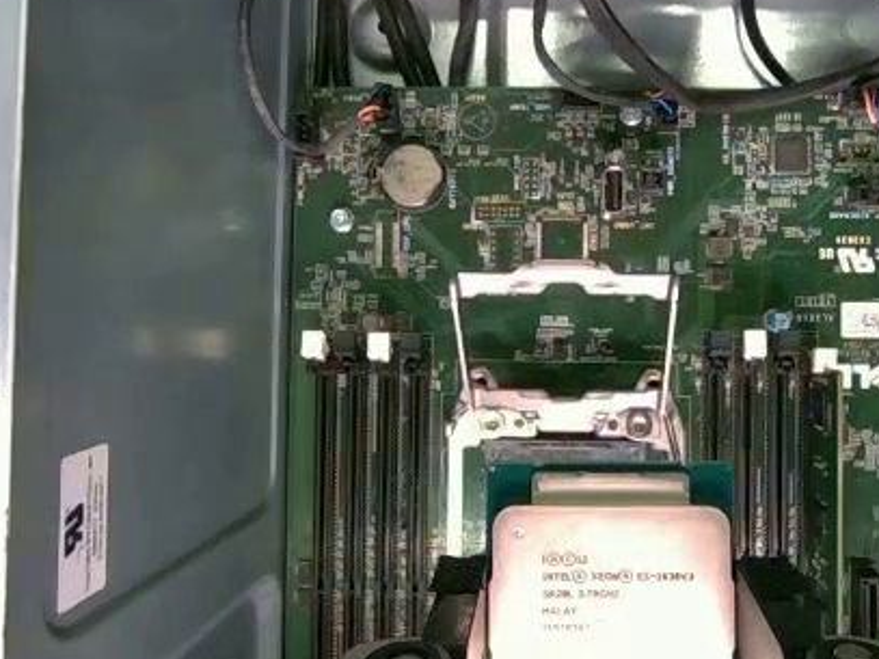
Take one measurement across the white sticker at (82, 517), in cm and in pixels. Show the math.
Physical span ≈ 3.0 cm
Edges: (82, 450), (82, 601)
Apparent span = 601 - 450 = 151 px
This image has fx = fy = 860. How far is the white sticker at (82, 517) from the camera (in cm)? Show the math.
Depth = focal length × physical span / apparent span = 860 × 3.0 / 151 = 17.1 cm
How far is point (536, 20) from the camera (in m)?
0.260
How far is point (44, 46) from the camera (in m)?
0.152
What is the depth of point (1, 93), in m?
0.133
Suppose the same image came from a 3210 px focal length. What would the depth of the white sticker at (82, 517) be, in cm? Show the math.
Depth = focal length × physical span / apparent span = 3210 × 3.0 / 151 = 63.8 cm
